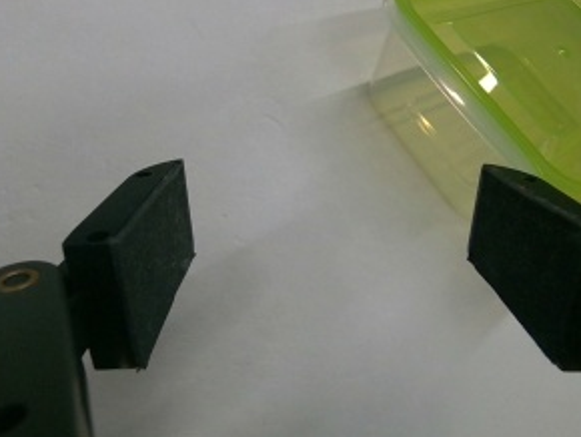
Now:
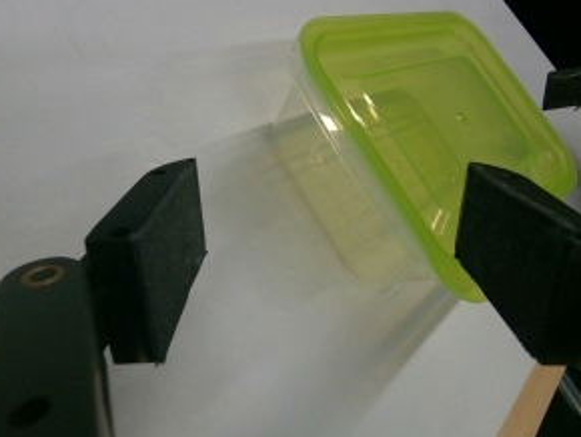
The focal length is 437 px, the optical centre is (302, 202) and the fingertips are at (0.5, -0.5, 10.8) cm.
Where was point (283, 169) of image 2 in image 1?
[382, 121]
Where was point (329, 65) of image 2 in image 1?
[423, 10]
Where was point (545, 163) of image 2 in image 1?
out of view
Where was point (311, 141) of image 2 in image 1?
[408, 96]
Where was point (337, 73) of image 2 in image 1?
[430, 19]
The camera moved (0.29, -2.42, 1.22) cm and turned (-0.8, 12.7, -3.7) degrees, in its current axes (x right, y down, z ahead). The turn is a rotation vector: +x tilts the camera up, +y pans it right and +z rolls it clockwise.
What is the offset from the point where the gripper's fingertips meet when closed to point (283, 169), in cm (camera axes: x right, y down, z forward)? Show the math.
Match in image 1: (382, 121)
Lens distortion: small
Corrected for the turn = (382, 121) rotated by (0.8, -12.7, 3.7) degrees = (290, 118)
Shift in y = 118 - 169 = -51 px
Pixels from centre = 118 - 202 = -84 px
Depth = (focal length * move down - pixels from centre * move ahead) / shift = (437 * (-2.42) - (-84) * 1.22) / (-51) = (-1057.54 - (-102.48)) / (-51) = -955.06 / (-51) = 18.7 cm
Right of the camera = (x - centre x) * depth / focal length = (283 - 302) * 18.7 / 437 = -0.8 cm
Down from the camera = (y - centre y) * depth / focal length = (169 - 202) * 18.7 / 437 = -1.4 cm
From the fingertips = (right, down, depth) - fingertips = (-0.8, -1.4, 18.7) - (0.5, -0.5, 10.8) = (-1.3, -0.9, 7.9) cm
Would the fingertips close on that exact spot? no
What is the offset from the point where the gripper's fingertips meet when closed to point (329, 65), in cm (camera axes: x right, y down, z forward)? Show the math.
Match in image 1: (423, 10)
Lens distortion: small
Corrected for the turn = (423, 10) rotated by (0.8, -12.7, 3.7) degrees = (335, 15)
Shift in y = 15 - 65 = -50 px
Pixels from centre = 15 - 202 = -187 px
Depth = (focal length * move down - pixels from centre * move ahead) / shift = (437 * (-2.42) - (-187) * 1.22) / (-50) = (-1057.54 - (-228.14)) / (-50) = -829.4 / (-50) = 16.6 cm
Right of the camera = (x - centre x) * depth / focal length = (329 - 302) * 16.6 / 437 = 1.0 cm
Down from the camera = (y - centre y) * depth / focal length = (65 - 202) * 16.6 / 437 = -5.2 cm
From the fingertips = (right, down, depth) - fingertips = (1.0, -5.2, 16.6) - (0.5, -0.5, 10.8) = (0.5, -4.7, 5.8) cm
Would the fingertips close on that exact spot? no
